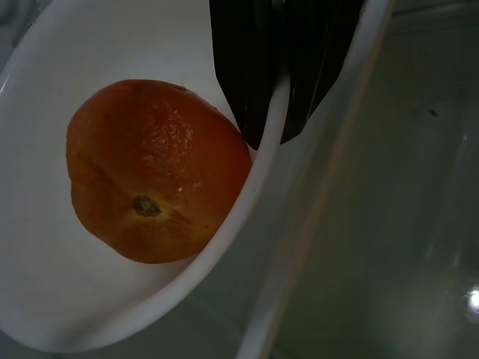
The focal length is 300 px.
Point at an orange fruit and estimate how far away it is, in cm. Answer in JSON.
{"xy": [153, 191], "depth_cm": 9.0}
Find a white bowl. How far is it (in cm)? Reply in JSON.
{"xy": [90, 300], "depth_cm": 11.4}
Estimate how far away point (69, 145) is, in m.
0.098
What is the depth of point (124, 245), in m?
0.098
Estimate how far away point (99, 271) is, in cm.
12.4
